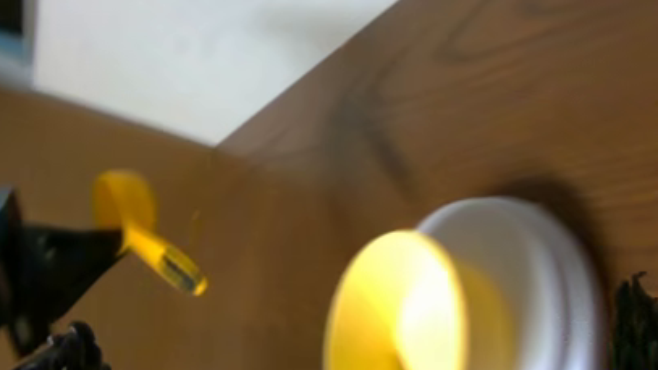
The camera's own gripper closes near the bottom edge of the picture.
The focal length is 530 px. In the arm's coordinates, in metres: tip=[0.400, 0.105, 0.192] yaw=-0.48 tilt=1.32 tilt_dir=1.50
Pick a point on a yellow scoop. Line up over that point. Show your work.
Yellow scoop: at (123, 197)
Going straight down, the gripper lands: below the image
Offset right in the image: about -0.293 m
Offset up in the image: about 0.204 m
Image right, in the arm's axes = (cos(yaw), sin(yaw)) = (cos(-0.48), sin(-0.48)) = (0.887, -0.462)
Image up, in the arm's axes = (-sin(yaw), cos(yaw)) = (0.462, 0.887)
Move = offset right * image right + offset up * image up = -0.293 * (0.887, -0.462) + 0.204 * (0.462, 0.887) = (-0.166, 0.316) m
Goal = tip + move = (0.400, 0.105) + (-0.166, 0.316) = (0.234, 0.421) m
Distance to move = sqrt((-0.166)^2 + 0.316^2) = 0.357 m
Lined up to begin with (within 0.02 m)? 0.357 >= 0.02, so no
